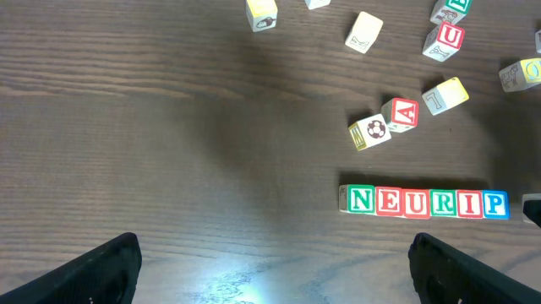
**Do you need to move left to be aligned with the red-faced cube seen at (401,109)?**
No.

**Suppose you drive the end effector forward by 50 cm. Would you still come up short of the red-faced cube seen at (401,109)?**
No.

